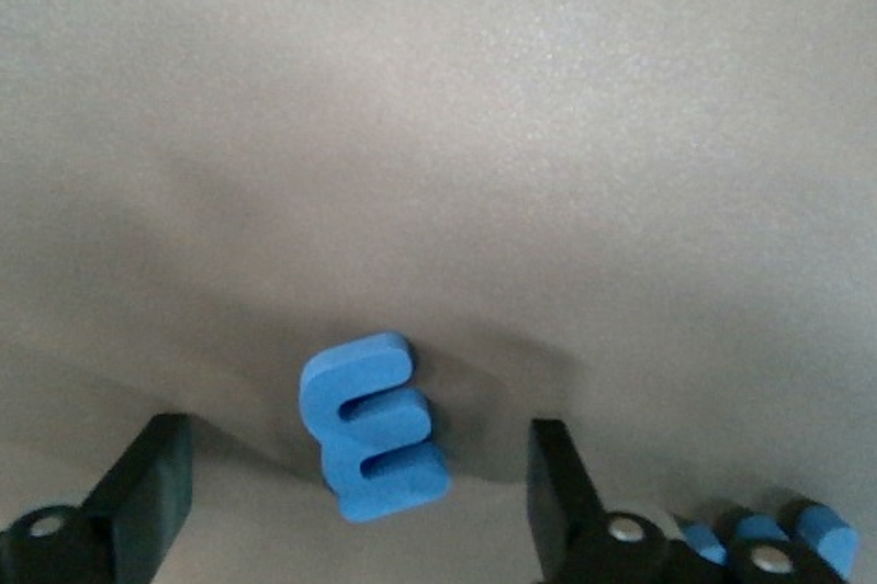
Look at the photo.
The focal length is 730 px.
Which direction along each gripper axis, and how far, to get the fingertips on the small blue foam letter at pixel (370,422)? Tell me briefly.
The fingertips need to go 0.003 m to the right, 0.018 m up and 0.019 m back.
